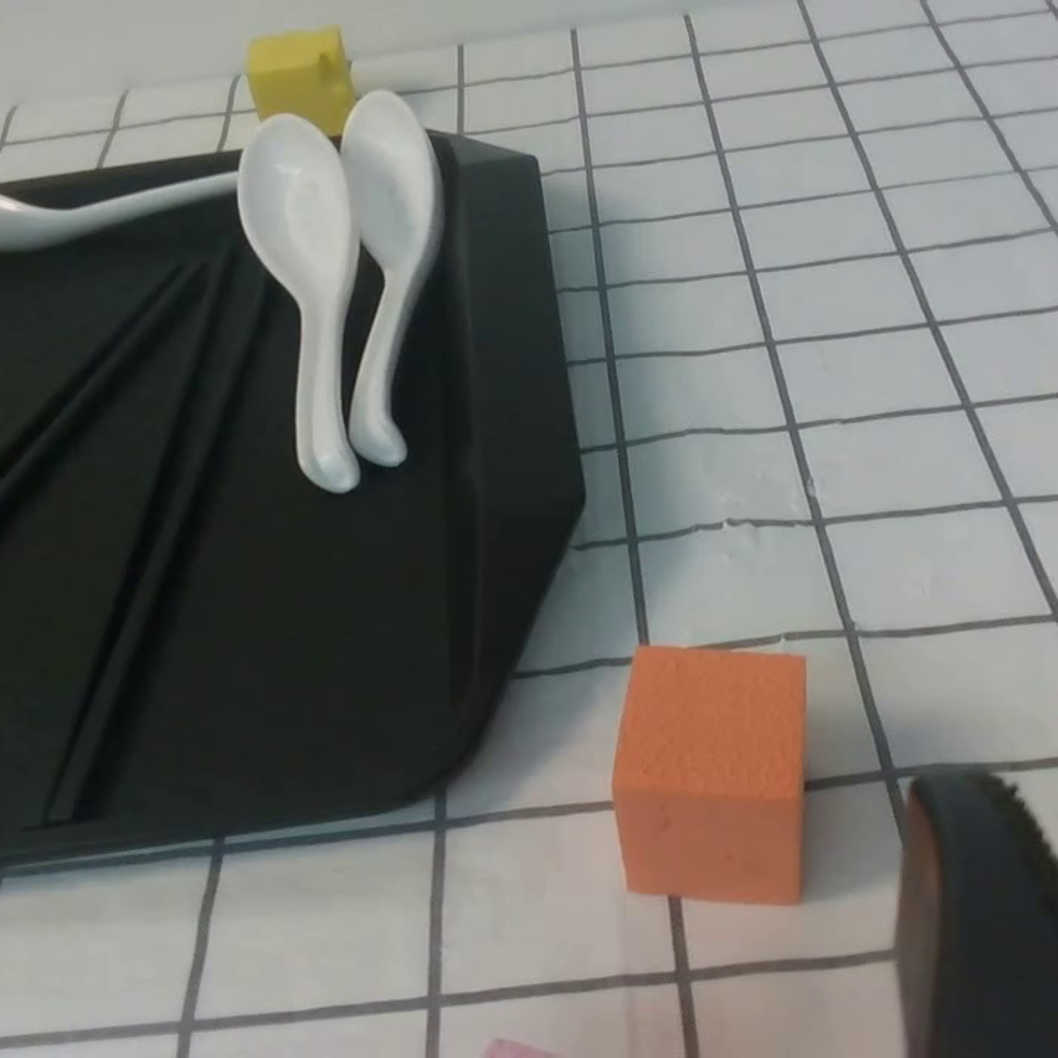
How wide must the gripper open to fit around the orange cube, in inches? Leave out the unit.

1.3

Check the length of the orange cube. Give it in inches. Leave out the unit.

1.8

